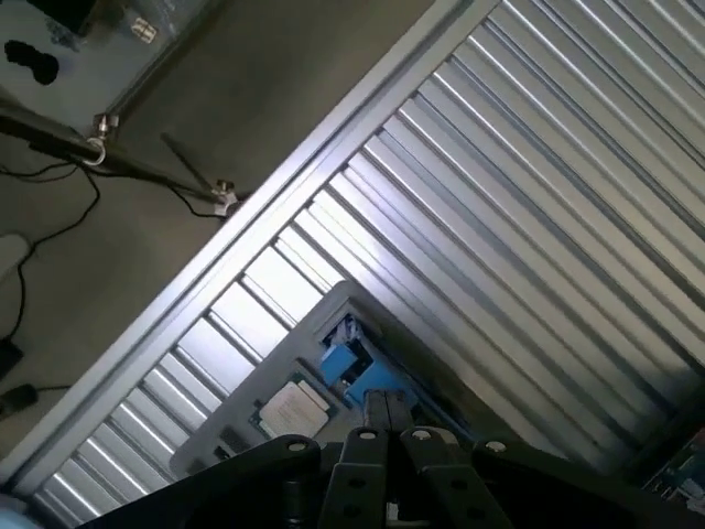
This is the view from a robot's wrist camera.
Distance of the spot at [684, 87] from the lens? Answer in inches. Round it. Say it as you would aloud.
Thirteen inches
Depth reading at the spot at [642, 277]? Answer in inches. Round it. Say it as you would aloud.
Thirteen inches
What is the direct line distance between the spot at [684, 87] and the spot at [582, 152]? Answer in inches. Round it. Say it as you would aloud.
Four inches
what depth is the spot at [435, 140] at
Answer in inches. Round it. Say it as you would aloud.
Thirteen inches
How far back from the lens is the spot at [292, 362]? Answer in inches. Round it. Say it as you would aloud.
Thirteen inches
Need to know how much deeper the spot at [230, 98] is than the spot at [646, 402]. Answer in inches. Round it. Say it as you would aloud.
Thirty-two inches
